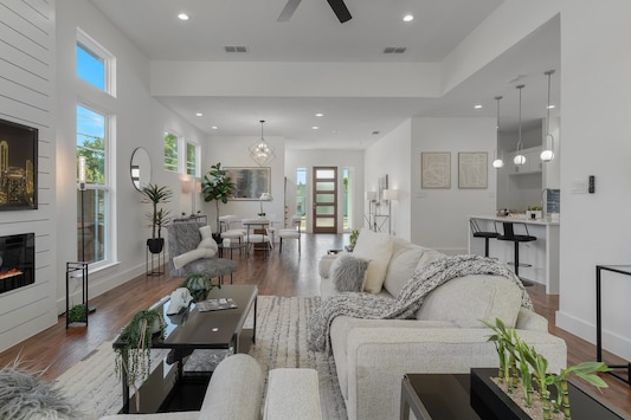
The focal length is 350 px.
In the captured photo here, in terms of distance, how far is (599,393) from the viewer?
2351mm

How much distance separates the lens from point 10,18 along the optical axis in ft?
8.58

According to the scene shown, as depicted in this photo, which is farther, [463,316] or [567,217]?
[567,217]

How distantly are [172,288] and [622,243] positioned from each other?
473 centimetres

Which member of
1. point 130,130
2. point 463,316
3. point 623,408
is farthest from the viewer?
point 130,130

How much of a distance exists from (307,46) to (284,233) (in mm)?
3802

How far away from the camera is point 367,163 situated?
12308 millimetres

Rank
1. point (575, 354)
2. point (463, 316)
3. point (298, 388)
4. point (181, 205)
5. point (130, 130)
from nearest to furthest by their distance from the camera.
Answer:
point (298, 388) < point (463, 316) < point (575, 354) < point (130, 130) < point (181, 205)

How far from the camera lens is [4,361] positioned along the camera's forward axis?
98.0 inches

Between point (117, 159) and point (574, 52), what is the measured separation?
526cm

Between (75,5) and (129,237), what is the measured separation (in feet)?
9.80

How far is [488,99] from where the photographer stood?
20.8 ft

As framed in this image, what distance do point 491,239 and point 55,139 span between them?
6.33m

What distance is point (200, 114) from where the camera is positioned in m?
7.03

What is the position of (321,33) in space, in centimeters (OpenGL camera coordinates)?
(7, 245, -479)

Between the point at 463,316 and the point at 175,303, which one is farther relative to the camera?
the point at 175,303

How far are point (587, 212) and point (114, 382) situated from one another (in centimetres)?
390

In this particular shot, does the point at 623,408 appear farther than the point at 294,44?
No

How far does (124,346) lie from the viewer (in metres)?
1.73

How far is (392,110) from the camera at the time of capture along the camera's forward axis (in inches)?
271

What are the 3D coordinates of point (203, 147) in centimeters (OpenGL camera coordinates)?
(-299, 167, -908)

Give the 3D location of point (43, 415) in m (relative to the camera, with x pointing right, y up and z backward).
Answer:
(-0.56, -0.42, -0.71)

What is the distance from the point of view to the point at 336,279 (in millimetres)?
2808
